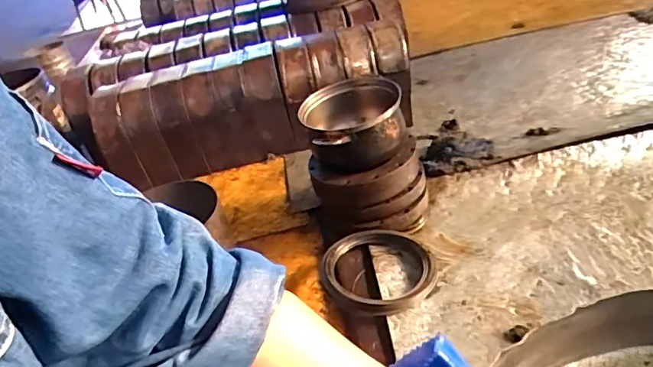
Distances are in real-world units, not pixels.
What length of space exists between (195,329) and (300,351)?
0.071 m

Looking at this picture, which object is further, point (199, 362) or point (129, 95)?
point (129, 95)

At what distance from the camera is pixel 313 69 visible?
139.8 centimetres

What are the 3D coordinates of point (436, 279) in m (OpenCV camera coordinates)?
(0.212, 0.184, 0.950)

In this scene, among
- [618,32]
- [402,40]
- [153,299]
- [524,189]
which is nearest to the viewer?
[153,299]

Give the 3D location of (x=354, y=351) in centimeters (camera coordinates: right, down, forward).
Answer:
(2.0, 11.8, 34.8)

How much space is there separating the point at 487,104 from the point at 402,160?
68.1 centimetres

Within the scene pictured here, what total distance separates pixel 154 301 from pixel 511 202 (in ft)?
3.164

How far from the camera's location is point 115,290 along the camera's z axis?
0.281m

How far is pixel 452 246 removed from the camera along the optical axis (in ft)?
3.356

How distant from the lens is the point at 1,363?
229 millimetres

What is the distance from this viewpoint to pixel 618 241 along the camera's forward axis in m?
0.998

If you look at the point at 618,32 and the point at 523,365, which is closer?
the point at 523,365

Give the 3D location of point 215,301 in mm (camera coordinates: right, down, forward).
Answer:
(-73, 77, 325)

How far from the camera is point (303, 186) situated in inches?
51.57

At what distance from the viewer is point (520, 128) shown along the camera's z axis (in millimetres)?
1379

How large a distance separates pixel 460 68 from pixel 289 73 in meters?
0.709

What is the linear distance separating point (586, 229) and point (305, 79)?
0.802m

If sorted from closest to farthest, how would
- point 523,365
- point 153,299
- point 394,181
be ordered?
point 153,299 → point 523,365 → point 394,181

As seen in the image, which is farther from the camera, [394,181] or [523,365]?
[394,181]

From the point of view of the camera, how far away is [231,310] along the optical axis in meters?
0.312

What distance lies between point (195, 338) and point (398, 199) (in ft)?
2.457

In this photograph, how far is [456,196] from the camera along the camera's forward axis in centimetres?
113.0
